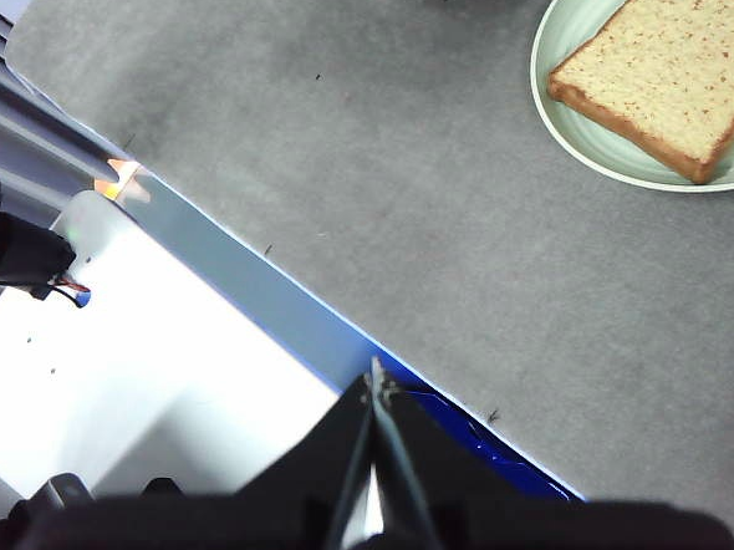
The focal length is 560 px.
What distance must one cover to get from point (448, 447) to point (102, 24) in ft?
2.273

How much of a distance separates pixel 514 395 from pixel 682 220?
14.2 centimetres

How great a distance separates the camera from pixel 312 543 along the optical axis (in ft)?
0.201

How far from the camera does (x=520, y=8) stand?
0.417m

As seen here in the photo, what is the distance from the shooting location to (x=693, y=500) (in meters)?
0.284

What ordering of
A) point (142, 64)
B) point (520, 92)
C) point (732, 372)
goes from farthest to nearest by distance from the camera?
point (142, 64) > point (520, 92) > point (732, 372)

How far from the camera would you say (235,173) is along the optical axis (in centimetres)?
48.4

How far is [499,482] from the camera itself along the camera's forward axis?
8.3 cm

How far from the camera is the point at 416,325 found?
0.376 metres

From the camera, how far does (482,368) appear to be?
1.146 ft

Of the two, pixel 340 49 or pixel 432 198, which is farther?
pixel 340 49

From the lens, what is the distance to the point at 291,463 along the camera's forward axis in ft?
0.287

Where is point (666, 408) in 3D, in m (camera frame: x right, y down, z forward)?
(0.162, 0.072, 0.302)

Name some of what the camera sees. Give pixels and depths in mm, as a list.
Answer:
- mint-green plate (577,132): 361 mm
- pale bread (664,76): 333 mm

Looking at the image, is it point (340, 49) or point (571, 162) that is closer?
point (571, 162)

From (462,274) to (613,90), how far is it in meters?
0.145

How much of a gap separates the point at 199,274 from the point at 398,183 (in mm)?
184

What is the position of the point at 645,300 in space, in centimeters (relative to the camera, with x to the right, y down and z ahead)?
(16.0, 1.5, 32.2)
